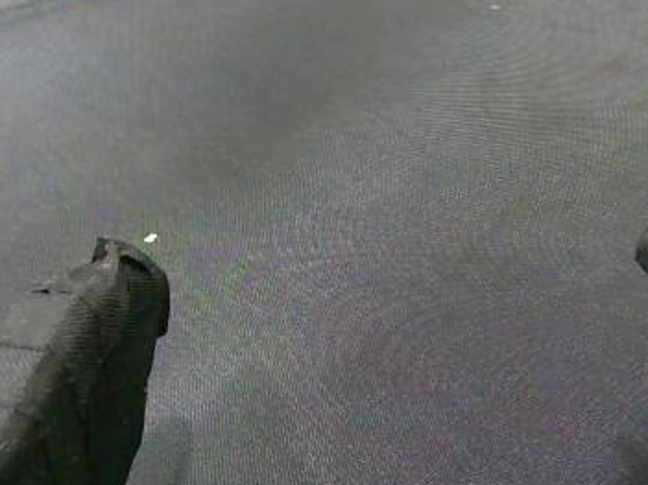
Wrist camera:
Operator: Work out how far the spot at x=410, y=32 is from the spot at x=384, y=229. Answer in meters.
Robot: Estimated: 0.084 m.
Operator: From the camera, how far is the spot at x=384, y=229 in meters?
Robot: Estimated at 0.170 m.
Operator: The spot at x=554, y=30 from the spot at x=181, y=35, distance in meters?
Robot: Just about 0.116 m.
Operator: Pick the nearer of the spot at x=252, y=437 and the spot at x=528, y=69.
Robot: The spot at x=252, y=437, by the look of it.
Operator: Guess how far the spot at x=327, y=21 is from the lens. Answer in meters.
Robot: 0.228 m from the camera.
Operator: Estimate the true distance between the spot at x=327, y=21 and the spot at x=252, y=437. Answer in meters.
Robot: Roughly 0.139 m in a straight line.
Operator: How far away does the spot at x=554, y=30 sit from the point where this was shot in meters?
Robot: I'd say 0.232 m.
